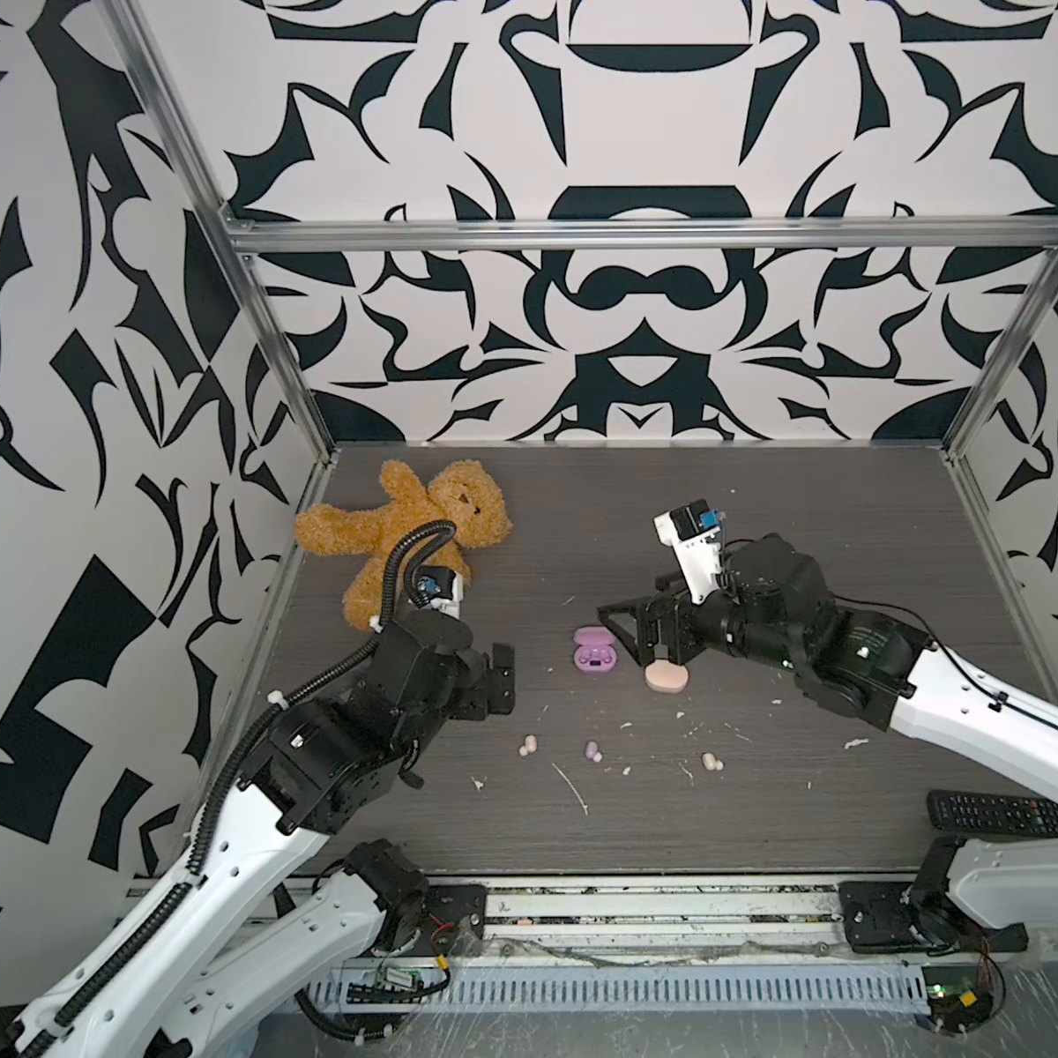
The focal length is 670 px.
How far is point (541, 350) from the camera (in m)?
1.130
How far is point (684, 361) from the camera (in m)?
1.154
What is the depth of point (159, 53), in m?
0.790
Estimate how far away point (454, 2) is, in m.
0.755
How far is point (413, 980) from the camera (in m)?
0.716
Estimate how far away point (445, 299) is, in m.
1.060
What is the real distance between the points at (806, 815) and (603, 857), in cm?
26.1
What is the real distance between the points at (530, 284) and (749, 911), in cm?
90.5
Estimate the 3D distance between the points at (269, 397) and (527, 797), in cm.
77.2
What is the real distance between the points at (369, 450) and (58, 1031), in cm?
97.3
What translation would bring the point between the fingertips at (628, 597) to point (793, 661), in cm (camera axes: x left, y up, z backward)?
-13.1, -3.2, 16.9
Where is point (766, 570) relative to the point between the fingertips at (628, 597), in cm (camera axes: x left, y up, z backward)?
-10.5, 4.3, 18.5
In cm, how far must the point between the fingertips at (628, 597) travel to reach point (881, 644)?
27.0
